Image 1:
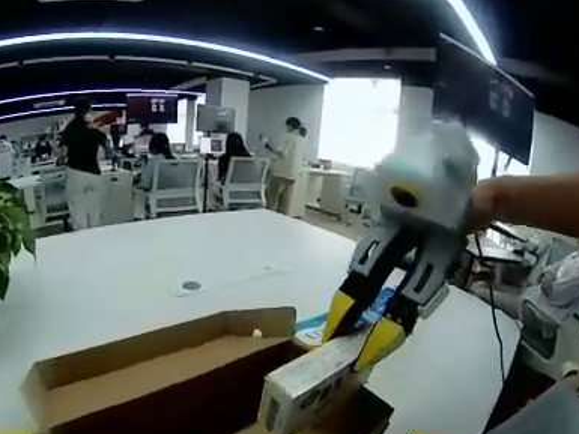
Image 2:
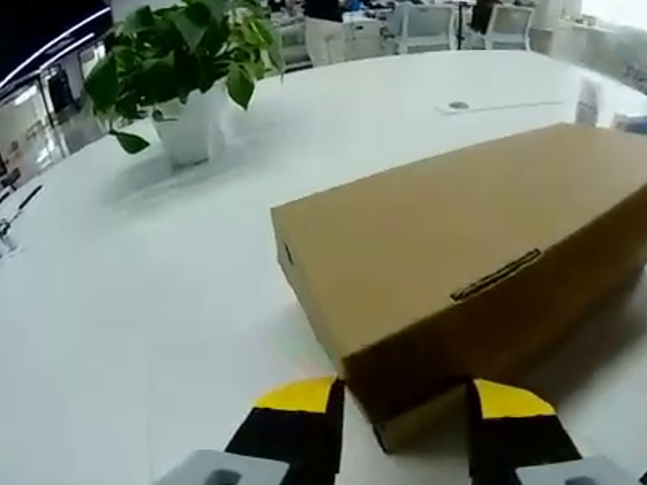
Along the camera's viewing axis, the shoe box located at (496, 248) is 0.11 m out.
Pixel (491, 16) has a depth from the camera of 2.18 m.
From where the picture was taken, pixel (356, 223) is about 0.16 m away.
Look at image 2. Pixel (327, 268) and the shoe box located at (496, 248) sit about 0.07 m from each other.
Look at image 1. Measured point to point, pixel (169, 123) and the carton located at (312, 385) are 3.45 m apart.
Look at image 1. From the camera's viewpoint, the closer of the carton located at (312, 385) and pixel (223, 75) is the carton located at (312, 385).
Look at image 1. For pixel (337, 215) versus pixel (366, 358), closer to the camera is pixel (366, 358).
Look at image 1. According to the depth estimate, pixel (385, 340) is 0.21 m from the camera.
